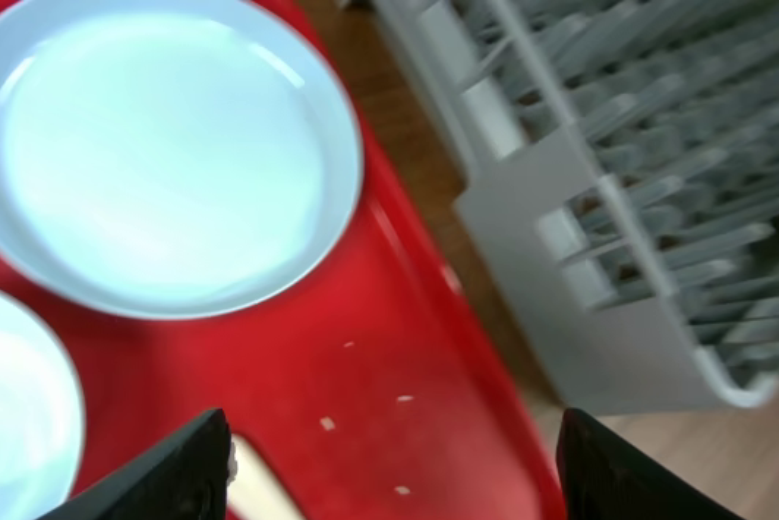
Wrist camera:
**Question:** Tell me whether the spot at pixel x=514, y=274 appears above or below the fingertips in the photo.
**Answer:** above

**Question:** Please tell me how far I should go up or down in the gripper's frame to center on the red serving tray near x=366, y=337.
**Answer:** 8.1 centimeters down

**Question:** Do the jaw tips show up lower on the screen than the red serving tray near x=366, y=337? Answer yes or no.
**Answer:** yes

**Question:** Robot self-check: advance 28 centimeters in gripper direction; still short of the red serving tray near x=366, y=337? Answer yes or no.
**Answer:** no

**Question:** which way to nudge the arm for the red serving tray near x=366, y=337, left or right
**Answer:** left

